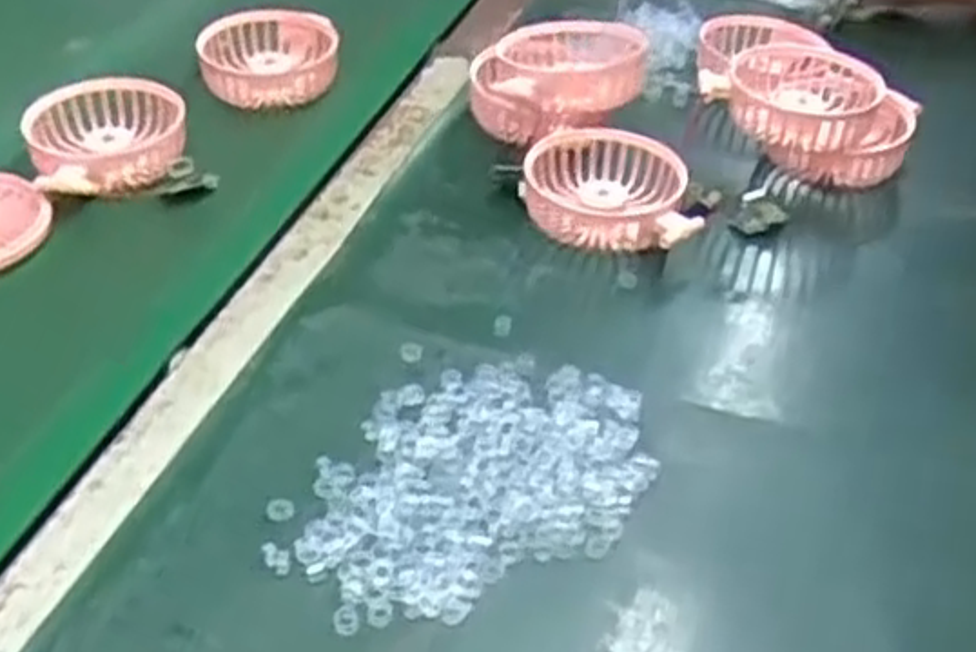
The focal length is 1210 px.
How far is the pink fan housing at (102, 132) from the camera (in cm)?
71.2
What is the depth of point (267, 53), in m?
0.79
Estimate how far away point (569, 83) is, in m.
0.72
